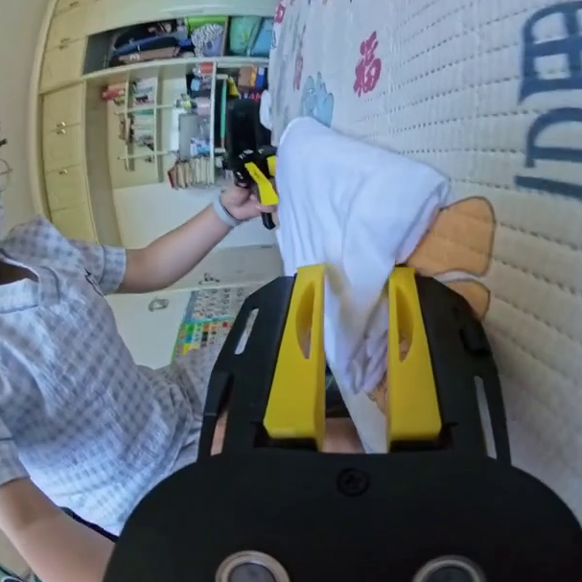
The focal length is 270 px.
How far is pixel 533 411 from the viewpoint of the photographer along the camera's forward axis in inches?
2.43

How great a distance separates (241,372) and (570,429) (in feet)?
0.348

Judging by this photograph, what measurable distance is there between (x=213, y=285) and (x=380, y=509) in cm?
295.4

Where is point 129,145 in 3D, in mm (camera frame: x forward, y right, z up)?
(2766, -2062, 1672)

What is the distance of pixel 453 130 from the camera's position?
0.276 ft

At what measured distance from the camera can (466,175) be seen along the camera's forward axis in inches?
3.27

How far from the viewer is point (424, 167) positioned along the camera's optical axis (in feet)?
0.334

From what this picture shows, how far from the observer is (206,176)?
278.1 centimetres

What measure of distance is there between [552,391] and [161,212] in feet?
12.185

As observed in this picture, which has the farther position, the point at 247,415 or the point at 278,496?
the point at 247,415

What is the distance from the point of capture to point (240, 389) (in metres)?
0.075

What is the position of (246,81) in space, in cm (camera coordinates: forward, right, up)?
(215.7, -54.4, 198.6)

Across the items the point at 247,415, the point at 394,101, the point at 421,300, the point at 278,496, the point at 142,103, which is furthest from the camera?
the point at 142,103

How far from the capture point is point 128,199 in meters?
3.032

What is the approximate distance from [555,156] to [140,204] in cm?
377.8

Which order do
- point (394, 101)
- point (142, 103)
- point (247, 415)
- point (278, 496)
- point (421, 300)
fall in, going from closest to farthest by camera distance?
point (278, 496), point (247, 415), point (421, 300), point (394, 101), point (142, 103)

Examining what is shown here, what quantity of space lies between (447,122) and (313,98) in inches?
10.07

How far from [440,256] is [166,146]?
11.764 feet

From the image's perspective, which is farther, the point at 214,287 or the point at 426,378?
the point at 214,287

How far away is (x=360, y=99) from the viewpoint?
0.161 meters

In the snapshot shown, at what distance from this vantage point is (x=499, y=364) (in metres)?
0.078

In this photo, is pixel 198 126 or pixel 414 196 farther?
pixel 198 126

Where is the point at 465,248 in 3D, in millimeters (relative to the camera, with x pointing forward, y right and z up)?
(90, 68, 16)
